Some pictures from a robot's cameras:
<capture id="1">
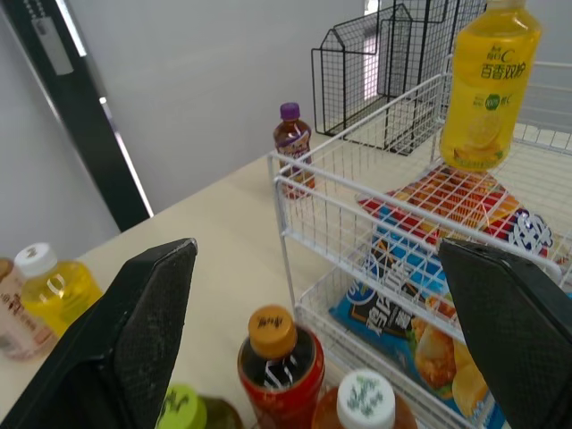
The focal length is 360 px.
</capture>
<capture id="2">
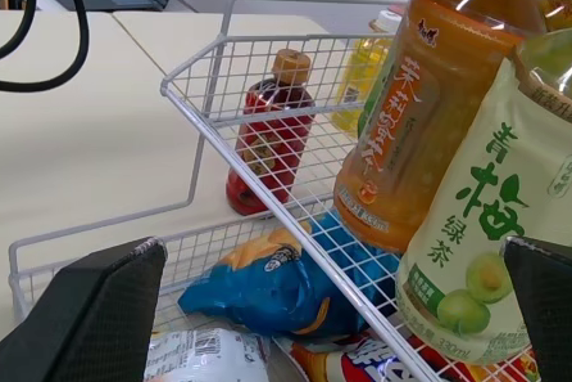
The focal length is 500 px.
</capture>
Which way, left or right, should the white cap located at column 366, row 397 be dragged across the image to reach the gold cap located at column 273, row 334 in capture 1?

left

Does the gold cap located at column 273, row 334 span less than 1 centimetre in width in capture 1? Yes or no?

no

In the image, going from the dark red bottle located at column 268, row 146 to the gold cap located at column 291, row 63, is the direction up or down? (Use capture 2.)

up

